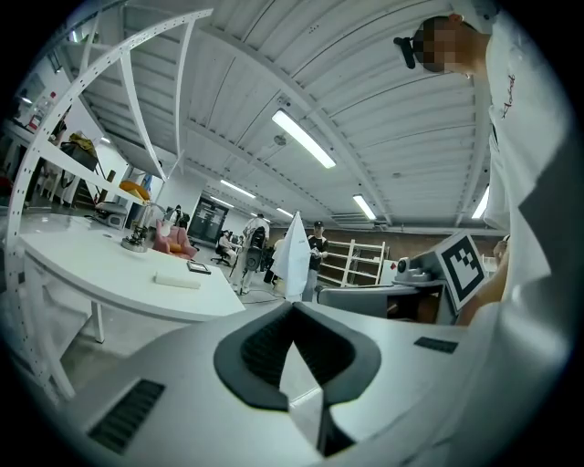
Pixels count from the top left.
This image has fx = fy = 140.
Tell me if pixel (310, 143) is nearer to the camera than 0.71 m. no
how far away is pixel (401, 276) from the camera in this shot ~0.14 m
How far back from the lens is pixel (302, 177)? ~3.15 m
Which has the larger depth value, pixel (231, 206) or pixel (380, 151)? pixel (231, 206)
